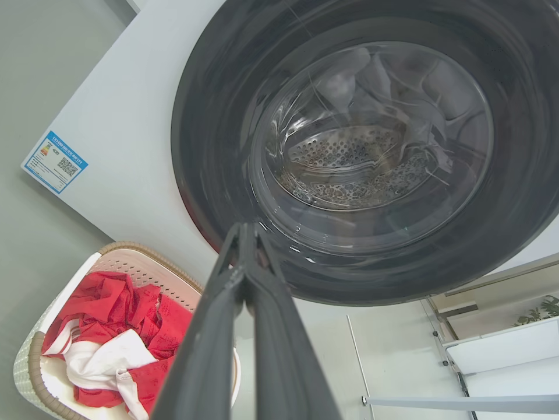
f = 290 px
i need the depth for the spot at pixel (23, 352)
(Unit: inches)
about 10.7 in
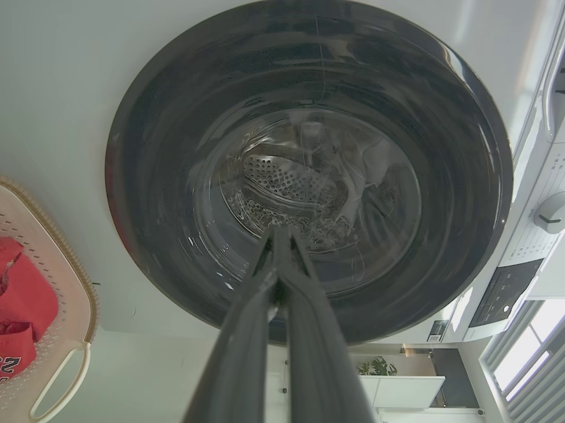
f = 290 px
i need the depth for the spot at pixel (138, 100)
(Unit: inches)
about 11.0 in
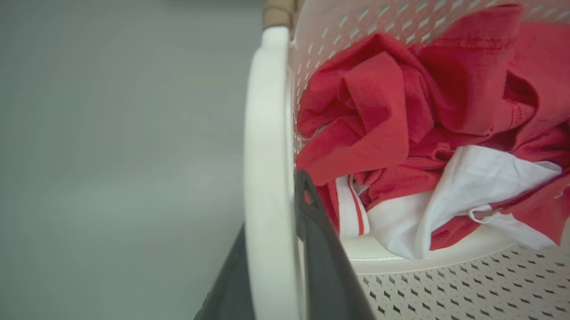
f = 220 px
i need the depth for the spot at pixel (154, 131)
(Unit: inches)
about 14.2 in
